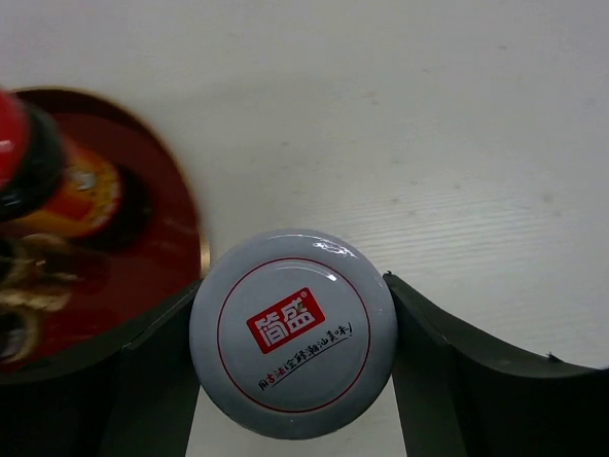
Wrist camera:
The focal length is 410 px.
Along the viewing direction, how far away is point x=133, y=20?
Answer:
~35.5cm.
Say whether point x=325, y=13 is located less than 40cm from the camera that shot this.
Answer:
Yes.
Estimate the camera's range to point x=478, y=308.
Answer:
~26.8cm.
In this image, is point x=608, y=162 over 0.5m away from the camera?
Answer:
No.
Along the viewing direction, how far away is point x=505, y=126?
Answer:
~29.3cm.
